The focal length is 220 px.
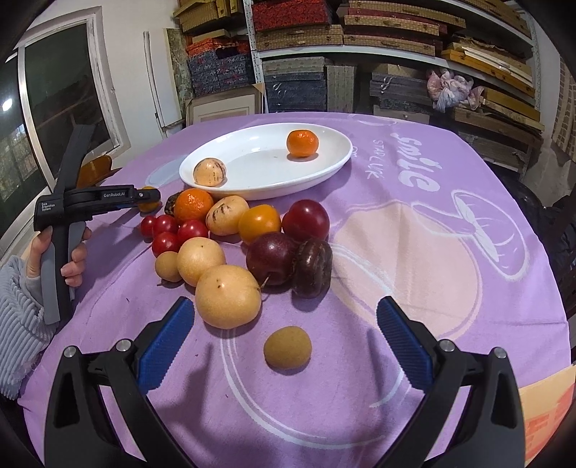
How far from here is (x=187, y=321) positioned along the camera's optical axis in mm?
98

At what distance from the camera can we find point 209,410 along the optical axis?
10.3 centimetres

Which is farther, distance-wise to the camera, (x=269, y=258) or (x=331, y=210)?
(x=331, y=210)

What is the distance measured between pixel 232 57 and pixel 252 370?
67.27 inches

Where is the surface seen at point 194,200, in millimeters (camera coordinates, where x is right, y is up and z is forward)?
(-91, 37, 210)

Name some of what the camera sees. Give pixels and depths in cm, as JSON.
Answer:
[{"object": "plate", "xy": [251, 190], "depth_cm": 21.6}, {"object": "small tan fruit", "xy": [287, 347], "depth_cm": 11.5}]

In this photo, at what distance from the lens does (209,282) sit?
0.441 feet

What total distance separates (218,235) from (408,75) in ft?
4.67

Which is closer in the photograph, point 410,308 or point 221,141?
point 410,308

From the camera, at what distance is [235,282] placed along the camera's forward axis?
135 mm

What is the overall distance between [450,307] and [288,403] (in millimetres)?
139

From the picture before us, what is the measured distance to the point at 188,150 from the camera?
0.48 metres

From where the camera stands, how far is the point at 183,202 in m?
0.21

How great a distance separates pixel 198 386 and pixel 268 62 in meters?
1.55

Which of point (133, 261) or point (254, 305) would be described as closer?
point (254, 305)

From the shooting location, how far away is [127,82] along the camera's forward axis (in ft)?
2.92

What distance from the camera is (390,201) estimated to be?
229mm

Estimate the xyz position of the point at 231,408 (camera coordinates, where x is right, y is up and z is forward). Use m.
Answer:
(-0.033, -0.106, 0.104)
